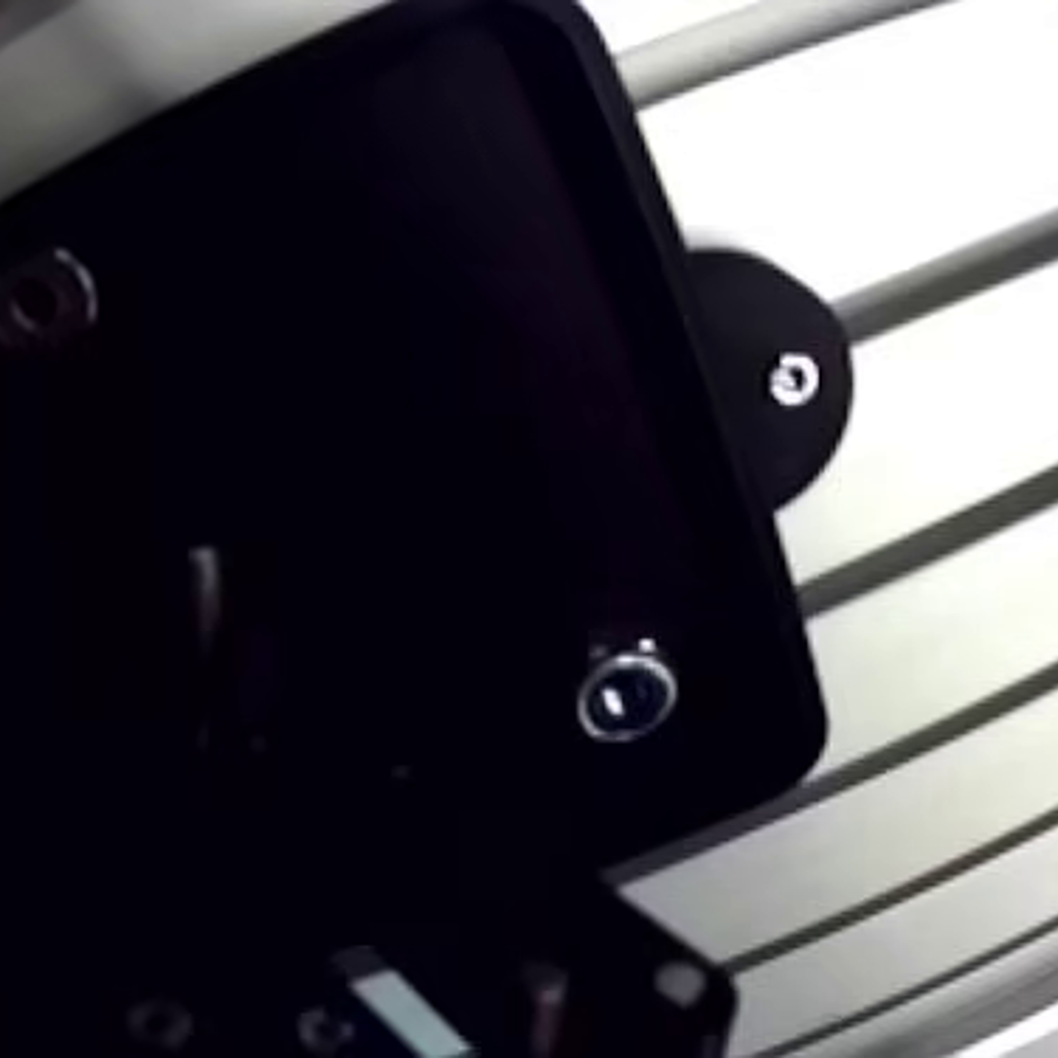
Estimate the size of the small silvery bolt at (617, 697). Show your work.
Actual size ≈ 1.8 cm
Opposite edges: (576, 713), (674, 677)
Size in the image = √((674 - 576)² + (713 - 677)²) = 104 px
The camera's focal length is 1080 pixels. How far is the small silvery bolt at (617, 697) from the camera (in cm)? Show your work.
Distance from the camera = focal length · actual size / size in the image = 1080 · 1.8 / 104 = 18.7 cm
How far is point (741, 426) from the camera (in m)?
0.156
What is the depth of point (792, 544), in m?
0.185
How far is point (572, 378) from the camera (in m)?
0.159
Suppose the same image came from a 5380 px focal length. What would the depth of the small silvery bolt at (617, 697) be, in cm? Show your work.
Distance from the camera = focal length · actual size / size in the image = 5380 · 1.8 / 104 = 93.1 cm
